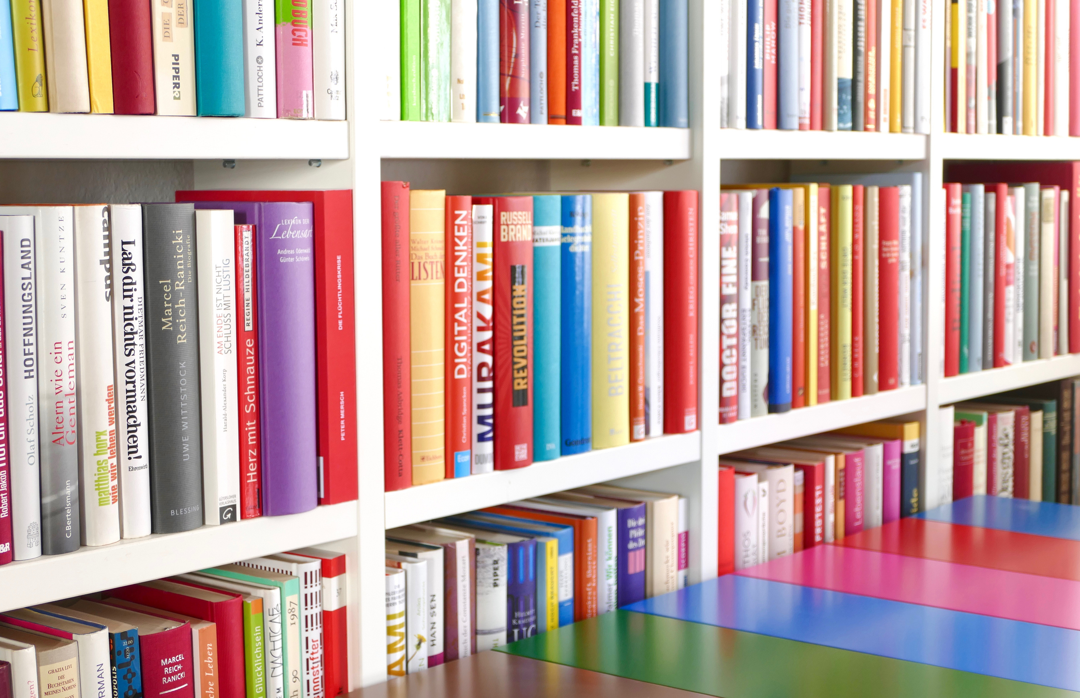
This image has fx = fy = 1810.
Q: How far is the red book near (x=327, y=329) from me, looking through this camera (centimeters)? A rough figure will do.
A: Roughly 128 cm.
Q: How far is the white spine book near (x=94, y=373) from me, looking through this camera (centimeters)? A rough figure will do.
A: Roughly 117 cm.
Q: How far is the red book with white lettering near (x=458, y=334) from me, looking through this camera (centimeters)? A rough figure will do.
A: Roughly 138 cm.
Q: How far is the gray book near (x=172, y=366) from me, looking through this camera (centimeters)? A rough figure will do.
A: Roughly 120 cm.
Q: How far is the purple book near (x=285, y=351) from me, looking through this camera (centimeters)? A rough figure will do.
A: Roughly 126 cm.
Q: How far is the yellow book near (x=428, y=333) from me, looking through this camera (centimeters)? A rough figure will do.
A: Roughly 136 cm.
